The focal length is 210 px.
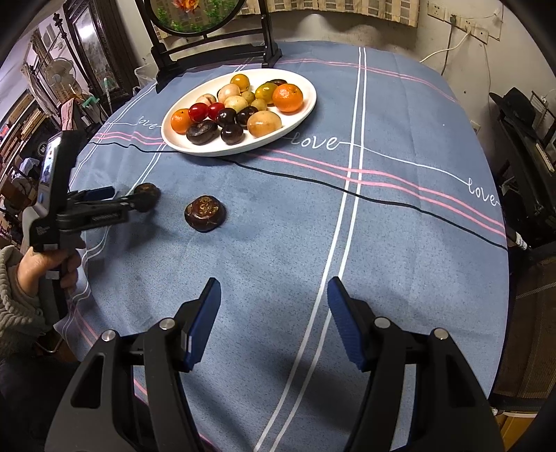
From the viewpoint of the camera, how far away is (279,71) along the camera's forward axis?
33.0 cm

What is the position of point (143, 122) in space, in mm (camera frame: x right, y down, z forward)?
(-291, -231, 364)

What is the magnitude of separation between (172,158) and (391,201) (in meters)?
0.312

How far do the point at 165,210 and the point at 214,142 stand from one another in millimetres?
121

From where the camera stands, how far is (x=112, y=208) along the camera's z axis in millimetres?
169

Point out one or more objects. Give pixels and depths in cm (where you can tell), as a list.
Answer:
- plate (306, 108)
- smaller chestnut (205, 213): 21.7 cm

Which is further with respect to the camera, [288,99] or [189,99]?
[189,99]

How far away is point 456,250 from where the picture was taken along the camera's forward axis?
0.527 ft

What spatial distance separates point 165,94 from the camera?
434 mm

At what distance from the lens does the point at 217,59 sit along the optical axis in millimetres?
438

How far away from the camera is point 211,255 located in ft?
0.691

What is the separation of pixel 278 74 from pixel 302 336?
16.47 inches

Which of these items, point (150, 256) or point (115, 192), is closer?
point (150, 256)

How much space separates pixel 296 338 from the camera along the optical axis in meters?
0.162

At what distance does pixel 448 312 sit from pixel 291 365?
0.500 feet

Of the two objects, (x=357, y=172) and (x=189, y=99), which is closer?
(x=357, y=172)

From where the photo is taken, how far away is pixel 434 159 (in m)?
0.213

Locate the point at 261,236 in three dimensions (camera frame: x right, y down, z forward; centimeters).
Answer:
(-1.4, 0.9, 21.2)
